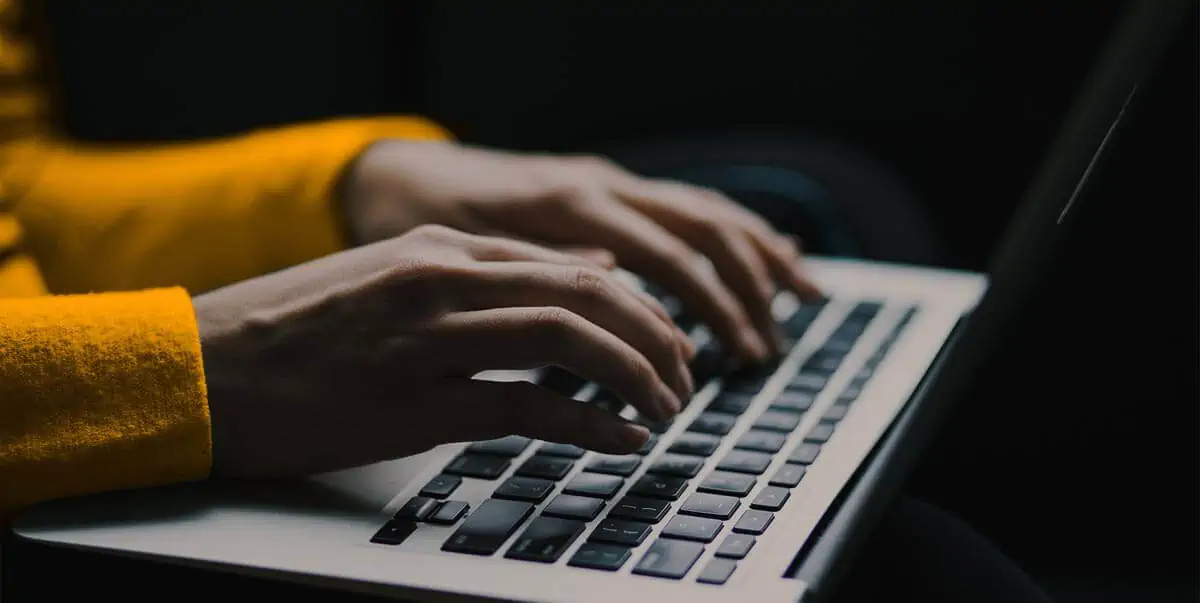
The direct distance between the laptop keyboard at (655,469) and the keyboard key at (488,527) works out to 8cm.
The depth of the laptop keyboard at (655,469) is 71cm.
